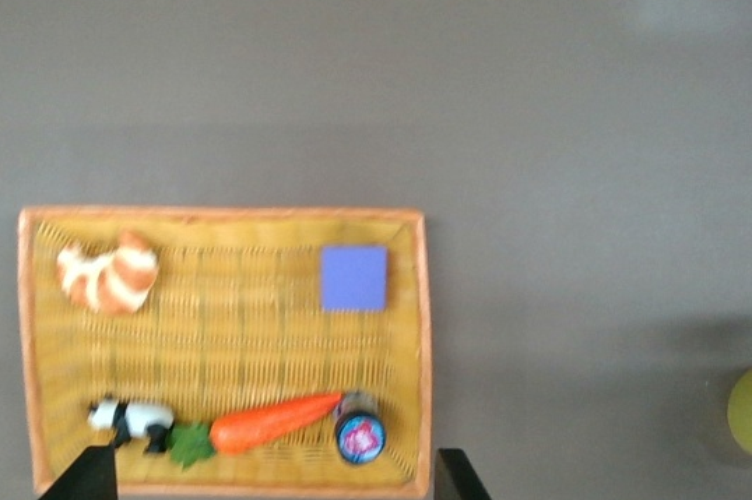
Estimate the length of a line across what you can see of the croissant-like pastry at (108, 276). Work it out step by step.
Real size ≈ 9.7 cm
Opposite edges: (63, 288), (157, 264)
Apparent size = √((157 − 63)² + (288 − 264)²) = 97 px
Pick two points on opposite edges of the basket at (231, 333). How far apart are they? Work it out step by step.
Real size ≈ 39.7 cm
Opposite edges: (23, 350), (430, 353)
Apparent size = √((430 − 23)² + (353 − 350)²) = 407 px
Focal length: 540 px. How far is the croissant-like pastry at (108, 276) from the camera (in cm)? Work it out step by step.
Depth = focal length × real size / apparent size = 540 × 9.7 / 97 = 54.0 cm
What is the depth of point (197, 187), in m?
0.585
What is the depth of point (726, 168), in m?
0.583
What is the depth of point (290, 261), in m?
0.581
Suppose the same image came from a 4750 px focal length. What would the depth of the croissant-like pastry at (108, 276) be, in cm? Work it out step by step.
Depth = focal length × real size / apparent size = 4750 × 9.7 / 97 = 475.0 cm
